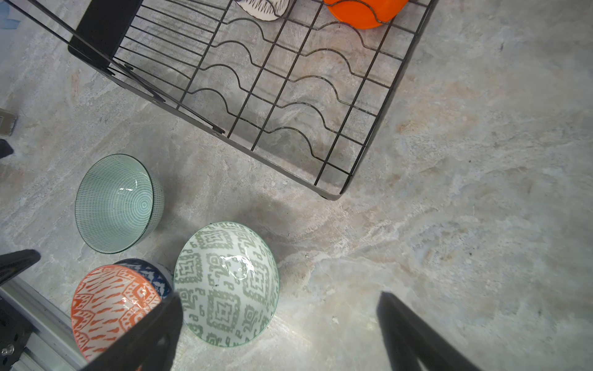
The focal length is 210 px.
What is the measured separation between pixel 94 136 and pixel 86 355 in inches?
11.54

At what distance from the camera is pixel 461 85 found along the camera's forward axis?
0.828ft

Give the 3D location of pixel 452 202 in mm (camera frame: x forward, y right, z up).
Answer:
(239, 199, -18)

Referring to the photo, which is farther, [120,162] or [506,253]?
[120,162]

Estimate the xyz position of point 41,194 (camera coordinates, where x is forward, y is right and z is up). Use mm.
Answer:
(349, -405, -14)

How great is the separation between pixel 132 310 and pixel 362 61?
1.405 feet

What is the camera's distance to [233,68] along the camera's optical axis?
30.7 centimetres

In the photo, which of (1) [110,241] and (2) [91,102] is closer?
(1) [110,241]

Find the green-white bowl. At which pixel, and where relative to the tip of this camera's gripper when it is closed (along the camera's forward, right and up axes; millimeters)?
(226, 285), offset (169, -69, -68)

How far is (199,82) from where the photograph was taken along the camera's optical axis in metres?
0.316

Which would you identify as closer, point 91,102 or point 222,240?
point 222,240

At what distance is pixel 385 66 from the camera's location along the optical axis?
27.0 cm

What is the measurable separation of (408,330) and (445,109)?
27.4 centimetres

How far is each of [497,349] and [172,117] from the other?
0.481 metres

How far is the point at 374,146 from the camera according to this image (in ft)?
0.859

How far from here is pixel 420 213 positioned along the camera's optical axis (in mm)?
244

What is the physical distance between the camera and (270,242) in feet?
0.891

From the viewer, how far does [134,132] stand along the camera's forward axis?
12.98 inches
